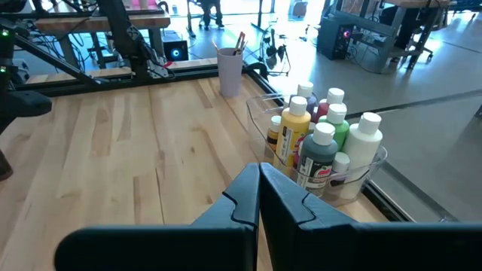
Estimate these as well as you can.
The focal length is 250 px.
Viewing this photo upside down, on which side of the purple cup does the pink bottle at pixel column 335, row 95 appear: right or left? left
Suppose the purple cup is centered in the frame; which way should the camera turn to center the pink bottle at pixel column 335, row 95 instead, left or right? right
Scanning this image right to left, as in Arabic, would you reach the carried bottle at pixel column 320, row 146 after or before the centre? before
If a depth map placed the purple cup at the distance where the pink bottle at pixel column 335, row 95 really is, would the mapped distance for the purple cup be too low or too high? too low
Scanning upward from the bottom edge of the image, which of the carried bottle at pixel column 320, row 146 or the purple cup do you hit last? the purple cup
